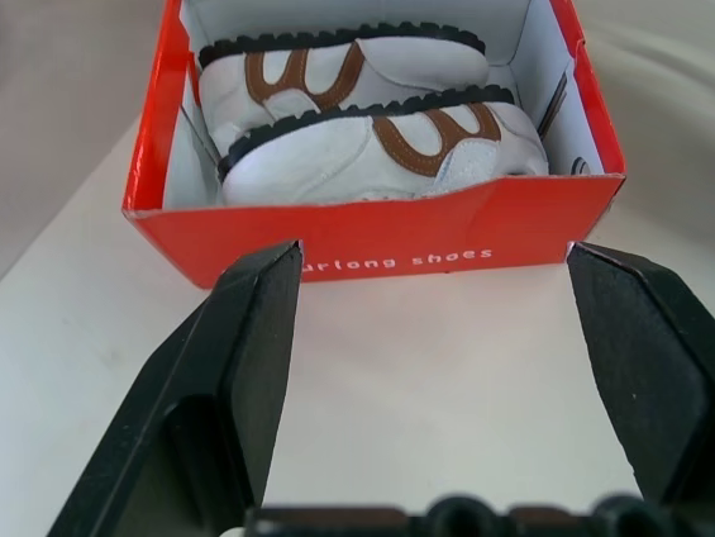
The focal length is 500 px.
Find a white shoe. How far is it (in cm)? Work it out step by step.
Location: (449, 141)
Endpoints: (221, 178), (534, 128)
Size in pixels = sqrt((534 - 221)^2 + (178 - 128)^2) = 317 px
True size: about 14.8 cm
Distance from the camera = focal length * true size / size in pixels = 500 * 14.8 / 317 = 23.3 cm
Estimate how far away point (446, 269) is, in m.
0.23
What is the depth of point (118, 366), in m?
0.21
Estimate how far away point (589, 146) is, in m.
0.21
